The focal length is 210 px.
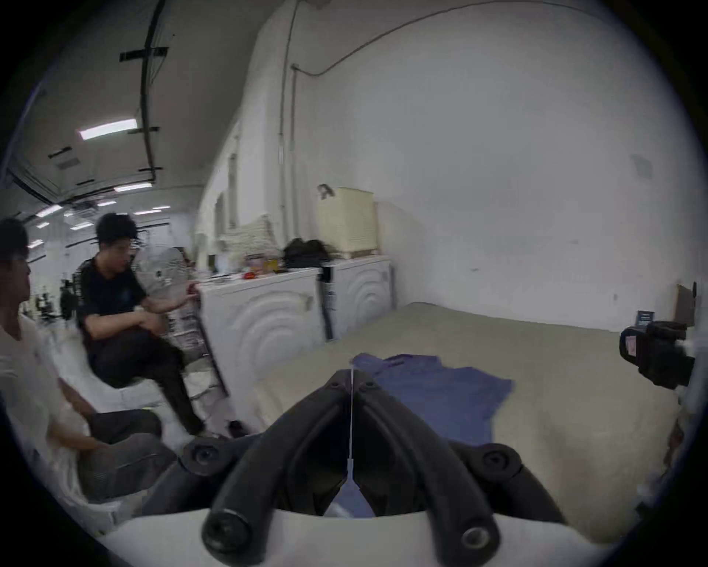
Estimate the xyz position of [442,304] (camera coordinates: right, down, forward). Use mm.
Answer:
(626, 144, 1396)

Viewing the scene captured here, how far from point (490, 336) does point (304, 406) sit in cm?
104.1

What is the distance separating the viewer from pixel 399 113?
4.161 ft

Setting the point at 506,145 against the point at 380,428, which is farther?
the point at 506,145

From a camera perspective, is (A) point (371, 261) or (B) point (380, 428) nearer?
(B) point (380, 428)

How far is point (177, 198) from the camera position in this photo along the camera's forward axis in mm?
3996

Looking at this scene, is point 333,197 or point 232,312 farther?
point 333,197

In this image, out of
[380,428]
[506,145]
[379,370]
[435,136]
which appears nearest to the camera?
[380,428]

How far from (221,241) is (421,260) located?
1.31 meters

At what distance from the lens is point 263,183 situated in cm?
159.9

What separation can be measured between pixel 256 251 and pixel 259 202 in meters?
1.00

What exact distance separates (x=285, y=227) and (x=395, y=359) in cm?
155.0

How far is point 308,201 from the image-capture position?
6.362 feet

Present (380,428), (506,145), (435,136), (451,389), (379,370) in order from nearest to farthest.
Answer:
(380,428) → (451,389) → (379,370) → (506,145) → (435,136)

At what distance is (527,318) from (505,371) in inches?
26.54

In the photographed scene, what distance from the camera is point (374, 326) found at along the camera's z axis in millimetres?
1099

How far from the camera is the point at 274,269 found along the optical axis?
3.362ft

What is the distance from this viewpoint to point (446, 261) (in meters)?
1.32

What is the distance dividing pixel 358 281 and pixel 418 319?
41.8cm

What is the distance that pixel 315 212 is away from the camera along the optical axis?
2006 mm

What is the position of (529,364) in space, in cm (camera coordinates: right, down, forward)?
(65.3, 29.8, 56.1)

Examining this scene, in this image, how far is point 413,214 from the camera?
56.21 inches

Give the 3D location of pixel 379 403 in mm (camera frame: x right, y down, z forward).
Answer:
(11, 50, 79)
